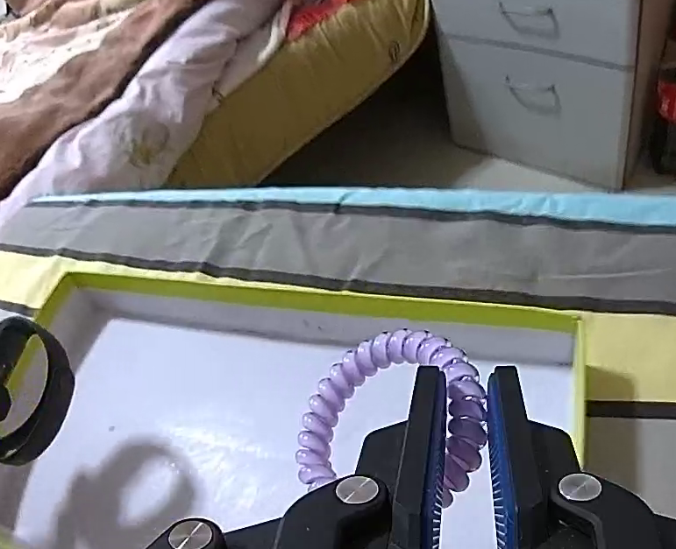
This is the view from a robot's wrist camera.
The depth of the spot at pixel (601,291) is 22.6 centimeters.
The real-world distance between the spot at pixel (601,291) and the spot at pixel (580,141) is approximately 77.4 centimeters.
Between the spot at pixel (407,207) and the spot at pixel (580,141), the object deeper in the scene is the spot at pixel (580,141).
